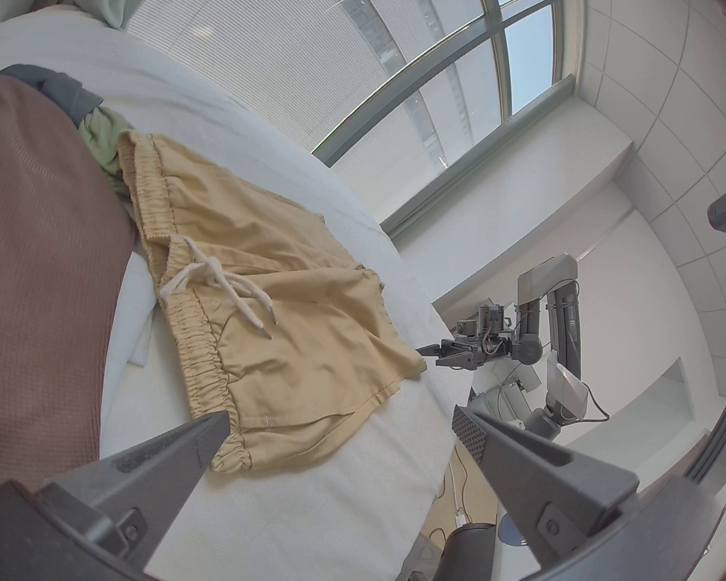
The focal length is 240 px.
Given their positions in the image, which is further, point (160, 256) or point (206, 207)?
point (206, 207)

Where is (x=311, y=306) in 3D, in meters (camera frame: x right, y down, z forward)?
(-0.070, 0.022, 0.319)

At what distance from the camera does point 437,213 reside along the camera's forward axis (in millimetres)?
2153

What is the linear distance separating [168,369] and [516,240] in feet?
7.646

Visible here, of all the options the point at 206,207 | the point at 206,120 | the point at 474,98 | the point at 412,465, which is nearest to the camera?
the point at 206,207

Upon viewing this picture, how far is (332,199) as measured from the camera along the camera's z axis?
0.875 m

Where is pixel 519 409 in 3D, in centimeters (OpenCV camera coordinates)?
(155.2, 114.1, 198.9)

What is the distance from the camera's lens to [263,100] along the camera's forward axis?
3.209ft

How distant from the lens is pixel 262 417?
153mm

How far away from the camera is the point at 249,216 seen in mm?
304

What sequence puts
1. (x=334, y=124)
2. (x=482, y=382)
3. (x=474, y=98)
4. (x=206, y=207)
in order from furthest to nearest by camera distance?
(x=482, y=382), (x=474, y=98), (x=334, y=124), (x=206, y=207)

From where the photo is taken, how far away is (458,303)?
2.653 m

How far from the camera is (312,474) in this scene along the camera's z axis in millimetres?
170

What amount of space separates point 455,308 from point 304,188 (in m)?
2.405

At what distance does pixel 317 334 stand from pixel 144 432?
219 millimetres

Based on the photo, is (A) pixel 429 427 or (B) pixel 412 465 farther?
(A) pixel 429 427

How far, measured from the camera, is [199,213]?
0.604 ft

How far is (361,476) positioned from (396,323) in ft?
1.294

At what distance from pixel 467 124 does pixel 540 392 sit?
2577mm

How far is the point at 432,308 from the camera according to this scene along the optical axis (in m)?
1.180

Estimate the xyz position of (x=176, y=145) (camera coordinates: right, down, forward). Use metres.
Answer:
(-0.212, -0.172, 0.202)

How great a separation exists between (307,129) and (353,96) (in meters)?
0.349
